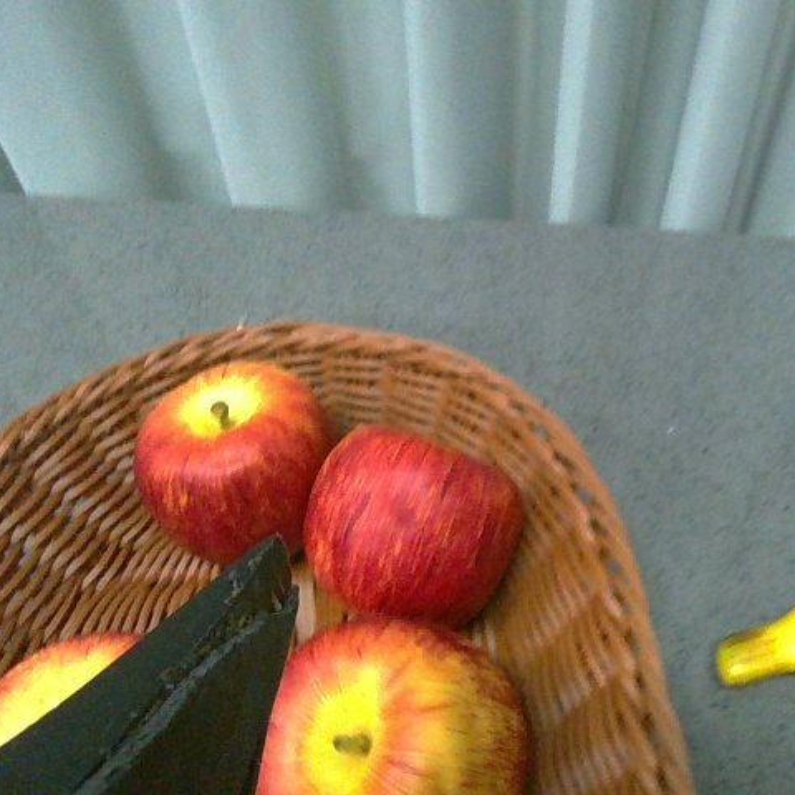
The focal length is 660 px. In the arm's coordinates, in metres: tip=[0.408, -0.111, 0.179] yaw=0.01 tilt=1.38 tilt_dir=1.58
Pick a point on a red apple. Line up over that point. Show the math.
Red apple: at (413, 522)
Where the gripper would land: (517, 764)
Error right in the image ≈ -0.029 m
Error up in the image ≈ 0.060 m
Image right, in the arm's axes = (cos(yaw), sin(yaw)) = (cos(0.01), sin(0.01)) = (1.000, 0.010)
Image up, in the arm's axes = (-sin(yaw), cos(yaw)) = (-0.010, 1.000)
Move = error right × image right + error up × image up = -0.029 × (1.000, 0.010) + 0.060 × (-0.010, 1.000) = (-0.030, 0.060) m
Target = tip + move = (0.408, -0.111) + (-0.030, 0.060) = (0.378, -0.051) m
Length of the move = √((-0.030)² + 0.060²) = 0.067 m
Lined up before moving (within 0.02 m)? 0.067 ≥ 0.02, so no
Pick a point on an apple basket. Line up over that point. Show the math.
Apple basket: at (67, 554)
Where the gripper would land: (517, 764)
Error right in the image ≈ -0.165 m
Error up in the image ≈ 0.088 m
Image right, in the arm's axes = (cos(yaw), sin(yaw)) = (cos(0.01), sin(0.01)) = (1.000, 0.010)
Image up, in the arm's axes = (-sin(yaw), cos(yaw)) = (-0.010, 1.000)
Move = error right × image right + error up × image up = -0.165 × (1.000, 0.010) + 0.088 × (-0.010, 1.000) = (-0.166, 0.086) m
Target = tip + move = (0.408, -0.111) + (-0.166, 0.086) = (0.242, -0.025) m
Length of the move = √((-0.166)² + 0.086²) = 0.187 m
Lined up before moving (within 0.02 m)? 0.187 ≥ 0.02, so no
